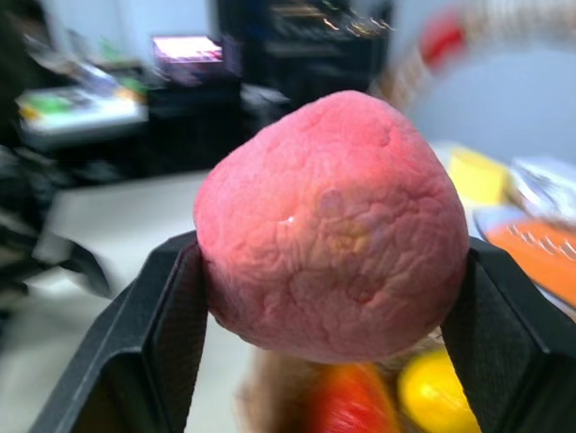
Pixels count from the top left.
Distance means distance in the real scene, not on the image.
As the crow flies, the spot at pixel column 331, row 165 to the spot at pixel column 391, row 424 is 17cm.
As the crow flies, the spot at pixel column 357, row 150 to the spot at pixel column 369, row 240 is 2cm.
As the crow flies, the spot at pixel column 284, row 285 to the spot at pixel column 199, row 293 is 2cm.
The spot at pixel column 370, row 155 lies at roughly 7cm from the camera.
